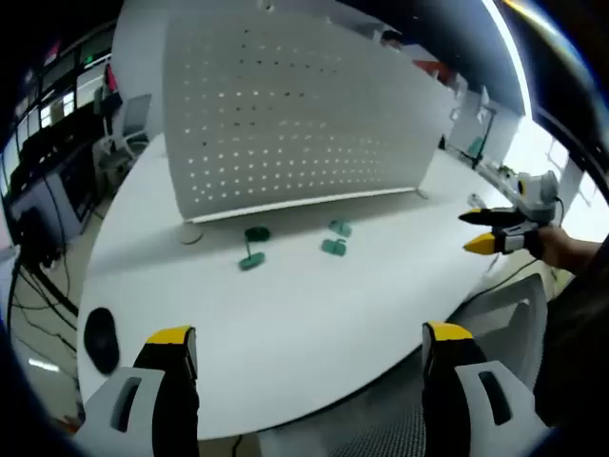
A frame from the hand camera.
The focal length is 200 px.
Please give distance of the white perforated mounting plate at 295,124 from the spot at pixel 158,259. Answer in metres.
~0.331 metres.

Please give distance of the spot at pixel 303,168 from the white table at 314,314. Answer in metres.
~0.268 metres.

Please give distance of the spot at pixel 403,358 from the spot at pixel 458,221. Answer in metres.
~0.525 metres.

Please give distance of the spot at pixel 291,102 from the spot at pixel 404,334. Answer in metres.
~0.403 metres.

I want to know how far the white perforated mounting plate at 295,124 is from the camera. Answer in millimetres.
~311 millimetres.

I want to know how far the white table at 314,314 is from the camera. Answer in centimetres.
~26.2 centimetres.

